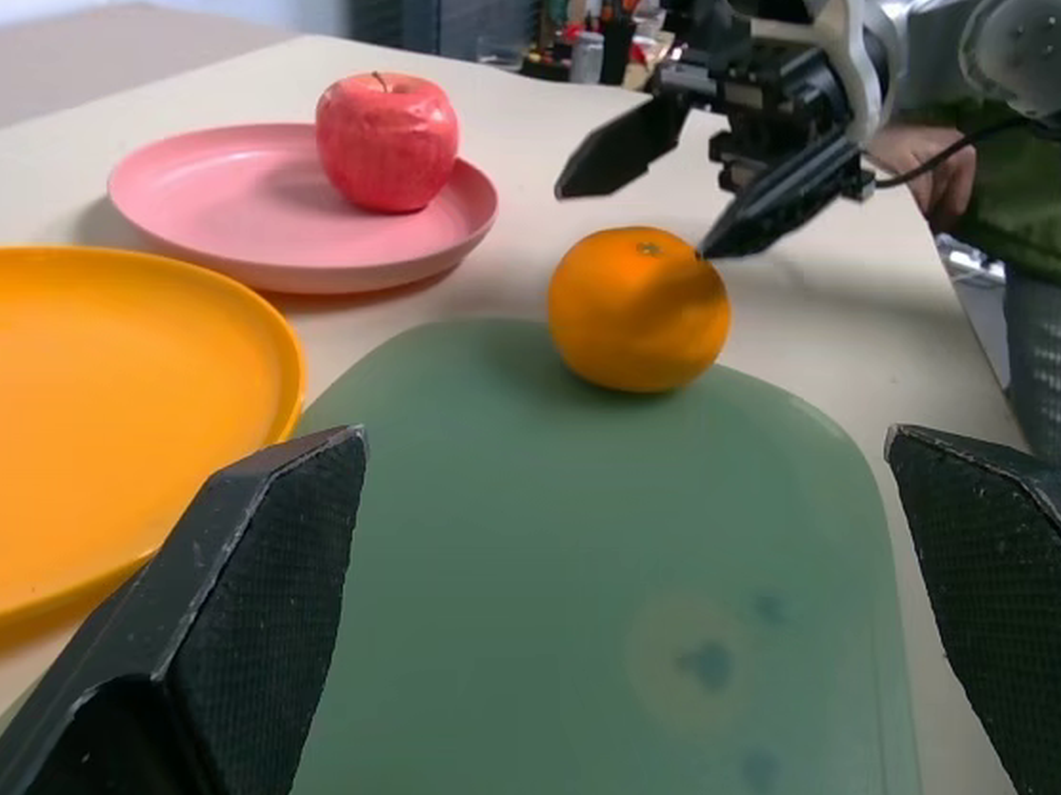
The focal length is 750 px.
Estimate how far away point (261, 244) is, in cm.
37.5
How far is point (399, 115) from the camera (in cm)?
39.8
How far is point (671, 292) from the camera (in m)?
0.293
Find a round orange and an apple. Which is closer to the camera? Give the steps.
Round orange: at (639, 307), depth ≈ 29.1 cm
Apple: at (383, 124), depth ≈ 39.7 cm
Comparison: 29.1 < 39.7
Closer: round orange
